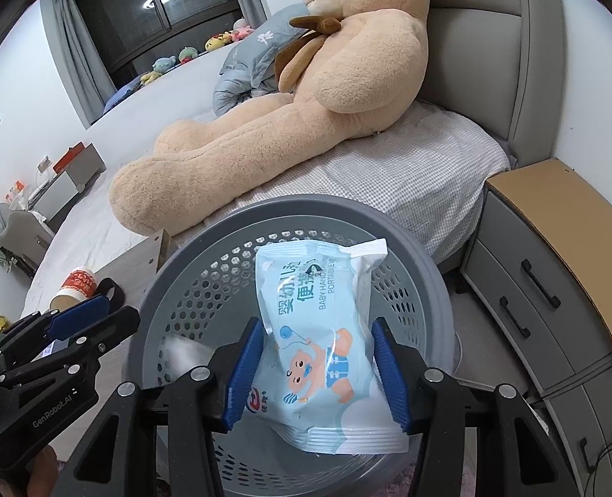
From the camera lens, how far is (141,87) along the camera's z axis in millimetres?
1303

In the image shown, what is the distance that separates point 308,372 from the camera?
3.52 inches

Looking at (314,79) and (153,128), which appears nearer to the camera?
(314,79)

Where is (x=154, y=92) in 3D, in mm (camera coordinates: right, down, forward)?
(-1008, -1046, 1260)

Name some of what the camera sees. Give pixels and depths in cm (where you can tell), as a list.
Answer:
- wipes pack (320, 336): 9.5 cm
- grey nightstand (546, 294)
- bin (189, 248): 24.7 cm
- walls (601, 84)

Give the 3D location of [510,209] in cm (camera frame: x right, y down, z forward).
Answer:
(41.4, -8.9, 40.2)

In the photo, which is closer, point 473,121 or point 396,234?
point 396,234

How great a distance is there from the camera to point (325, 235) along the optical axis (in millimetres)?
252

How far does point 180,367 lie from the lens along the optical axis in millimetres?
217

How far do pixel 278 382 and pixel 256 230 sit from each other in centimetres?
19.2

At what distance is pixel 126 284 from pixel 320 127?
0.446m

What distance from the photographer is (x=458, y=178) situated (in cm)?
44.6

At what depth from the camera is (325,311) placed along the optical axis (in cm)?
10.0

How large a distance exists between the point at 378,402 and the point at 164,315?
0.744 ft

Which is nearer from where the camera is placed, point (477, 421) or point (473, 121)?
point (477, 421)

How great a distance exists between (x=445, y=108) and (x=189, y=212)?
758 millimetres

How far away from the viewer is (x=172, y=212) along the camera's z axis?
430 mm

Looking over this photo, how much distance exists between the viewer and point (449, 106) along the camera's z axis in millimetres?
604
